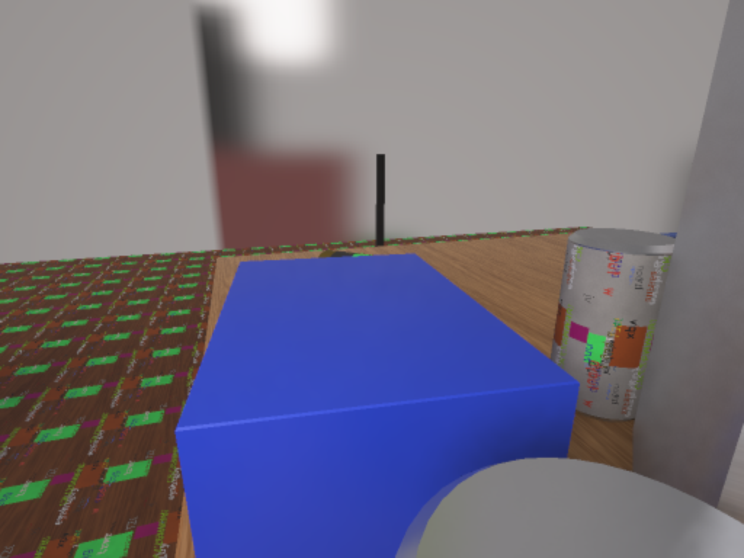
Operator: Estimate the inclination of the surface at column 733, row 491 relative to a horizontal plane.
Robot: ~90°.
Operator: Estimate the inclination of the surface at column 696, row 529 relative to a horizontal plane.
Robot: ~0°.
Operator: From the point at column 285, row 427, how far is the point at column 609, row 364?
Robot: ~21.8 centimeters.
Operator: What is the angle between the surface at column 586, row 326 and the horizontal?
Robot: ~90°.
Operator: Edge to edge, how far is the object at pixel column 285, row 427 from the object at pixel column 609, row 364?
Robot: ~7.0 centimeters.
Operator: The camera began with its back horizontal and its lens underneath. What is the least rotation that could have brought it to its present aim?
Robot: ~73°.
